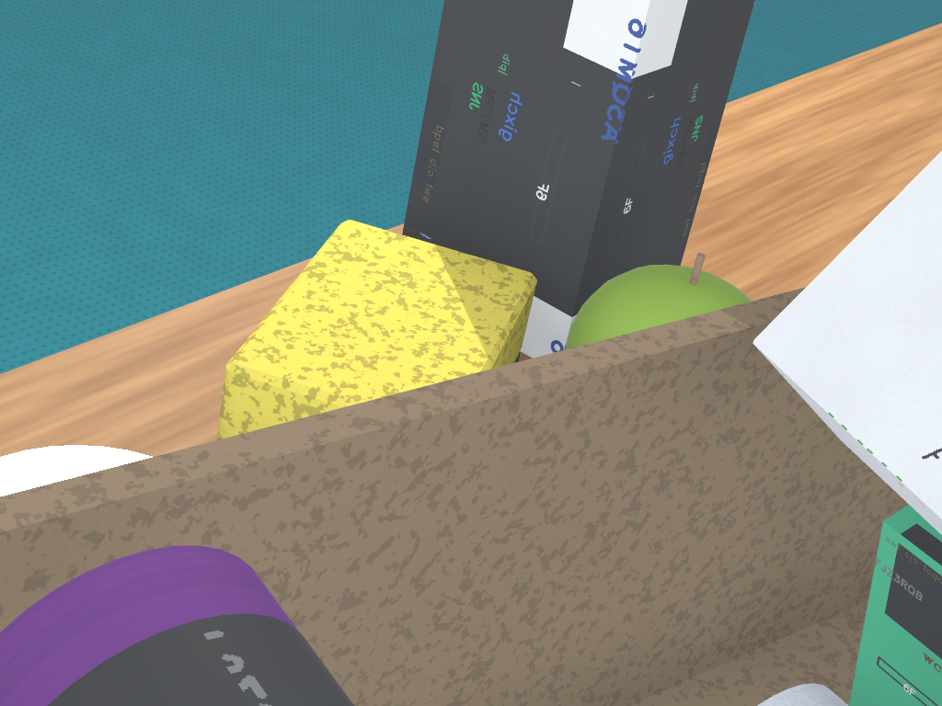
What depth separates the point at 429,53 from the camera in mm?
2953

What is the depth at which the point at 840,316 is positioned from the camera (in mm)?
334

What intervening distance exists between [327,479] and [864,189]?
1.639ft

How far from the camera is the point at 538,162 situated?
1.845 feet

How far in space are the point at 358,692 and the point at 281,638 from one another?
0.417ft

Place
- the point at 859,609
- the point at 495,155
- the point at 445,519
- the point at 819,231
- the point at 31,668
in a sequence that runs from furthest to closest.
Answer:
the point at 819,231
the point at 495,155
the point at 859,609
the point at 445,519
the point at 31,668

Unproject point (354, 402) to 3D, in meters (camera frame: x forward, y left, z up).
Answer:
(0.485, 0.033, -0.014)

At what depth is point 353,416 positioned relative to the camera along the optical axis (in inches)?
12.91

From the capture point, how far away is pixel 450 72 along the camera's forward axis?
0.57 meters

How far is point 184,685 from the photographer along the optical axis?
0.753ft

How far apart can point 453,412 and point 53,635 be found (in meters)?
0.12

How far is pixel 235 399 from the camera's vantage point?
1.618ft

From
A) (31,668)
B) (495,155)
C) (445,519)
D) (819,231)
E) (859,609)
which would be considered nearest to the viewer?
(31,668)

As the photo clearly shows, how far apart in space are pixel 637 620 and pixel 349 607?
0.336ft

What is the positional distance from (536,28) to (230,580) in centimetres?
33.0

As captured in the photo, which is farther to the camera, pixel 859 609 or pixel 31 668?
pixel 859 609

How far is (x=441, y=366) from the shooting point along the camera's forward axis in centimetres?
50.9

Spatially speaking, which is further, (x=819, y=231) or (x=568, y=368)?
(x=819, y=231)

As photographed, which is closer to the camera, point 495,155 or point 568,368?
point 568,368

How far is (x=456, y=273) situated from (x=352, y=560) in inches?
8.96

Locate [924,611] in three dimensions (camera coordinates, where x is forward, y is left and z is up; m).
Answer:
(0.397, -0.106, -0.060)

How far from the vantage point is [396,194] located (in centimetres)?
247.2

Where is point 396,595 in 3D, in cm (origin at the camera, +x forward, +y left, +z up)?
(35.8, 1.6, -5.1)
